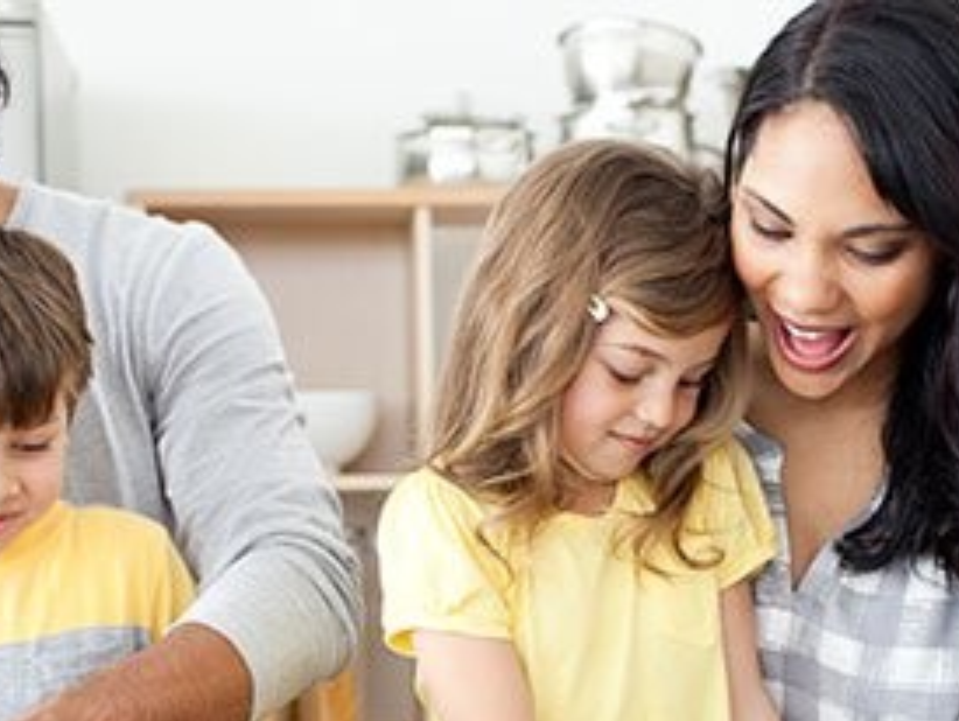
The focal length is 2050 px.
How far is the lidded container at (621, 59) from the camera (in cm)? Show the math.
Edge pixels: (561, 59), (702, 55)
Physical size ≈ 23.4 cm
Size in the image = sqrt((702 - 561)^2 + (59 - 55)^2) = 141 px
Depth = focal length * physical size / size in the image = 2050 * 23.4 / 141 = 340.2 cm
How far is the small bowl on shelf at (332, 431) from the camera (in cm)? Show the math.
Edge pixels: (337, 388), (337, 473)
Physical size ≈ 14.6 cm
Size in the image = 473 - 388 = 85 px
Depth = focal length * physical size / size in the image = 2050 * 14.6 / 85 = 352.1 cm
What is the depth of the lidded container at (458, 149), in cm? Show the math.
Edge pixels: (396, 149), (534, 149)
Physical size ≈ 23.3 cm
Size in the image = 534 - 396 = 138 px
Depth = focal length * physical size / size in the image = 2050 * 23.3 / 138 = 346.1 cm
